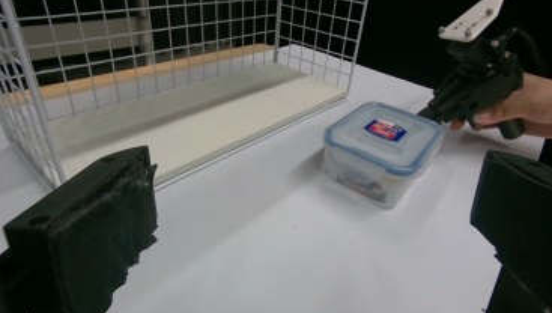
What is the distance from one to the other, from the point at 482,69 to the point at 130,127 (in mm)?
389

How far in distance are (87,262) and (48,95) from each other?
0.42 meters

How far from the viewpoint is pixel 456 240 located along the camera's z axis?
10.83 inches

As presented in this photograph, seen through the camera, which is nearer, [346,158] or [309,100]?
[346,158]

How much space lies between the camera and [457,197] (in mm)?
324

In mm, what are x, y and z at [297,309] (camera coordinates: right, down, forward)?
(14, 99, 212)

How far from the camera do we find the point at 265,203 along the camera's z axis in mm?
293

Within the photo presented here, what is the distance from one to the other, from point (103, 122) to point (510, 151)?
0.50m

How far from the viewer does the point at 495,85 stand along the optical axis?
1.113 feet

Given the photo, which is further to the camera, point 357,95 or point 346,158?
point 357,95

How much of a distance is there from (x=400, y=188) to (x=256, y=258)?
13.8 cm

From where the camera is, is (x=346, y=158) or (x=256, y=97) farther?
(x=256, y=97)

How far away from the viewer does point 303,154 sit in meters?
0.36

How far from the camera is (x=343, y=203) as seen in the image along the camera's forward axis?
30.2cm

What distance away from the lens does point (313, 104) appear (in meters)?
0.45

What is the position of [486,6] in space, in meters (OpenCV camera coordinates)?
(0.226, -0.161, 0.340)

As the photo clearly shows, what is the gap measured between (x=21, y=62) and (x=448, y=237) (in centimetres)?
33.1

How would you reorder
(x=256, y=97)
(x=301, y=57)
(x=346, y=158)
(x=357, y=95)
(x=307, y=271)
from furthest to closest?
(x=301, y=57)
(x=357, y=95)
(x=256, y=97)
(x=346, y=158)
(x=307, y=271)

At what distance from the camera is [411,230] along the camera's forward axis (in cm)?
28.0

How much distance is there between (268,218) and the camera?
0.911ft

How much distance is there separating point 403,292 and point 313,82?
0.36 meters

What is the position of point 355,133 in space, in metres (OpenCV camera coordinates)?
(0.077, -0.023, 0.312)

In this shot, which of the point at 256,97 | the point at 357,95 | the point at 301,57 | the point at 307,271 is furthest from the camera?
the point at 301,57
